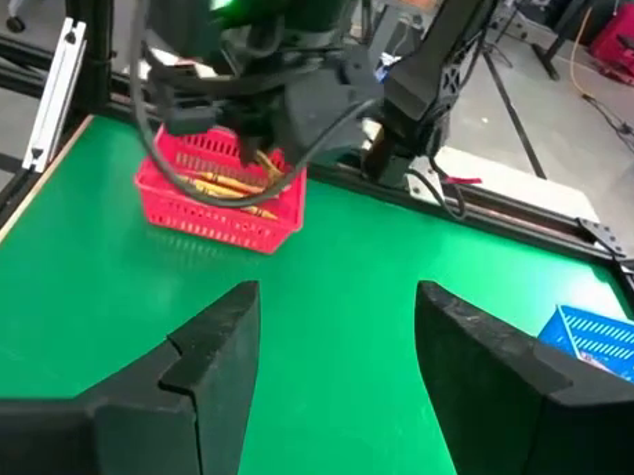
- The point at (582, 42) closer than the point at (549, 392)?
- Nope.
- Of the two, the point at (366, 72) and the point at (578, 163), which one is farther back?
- The point at (578, 163).
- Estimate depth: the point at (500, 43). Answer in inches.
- Approximately 161.4 inches.
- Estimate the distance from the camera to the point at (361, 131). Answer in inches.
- Approximately 12.2 inches.
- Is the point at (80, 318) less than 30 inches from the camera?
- Yep.
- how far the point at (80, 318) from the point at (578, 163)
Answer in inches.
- Approximately 125.1 inches.
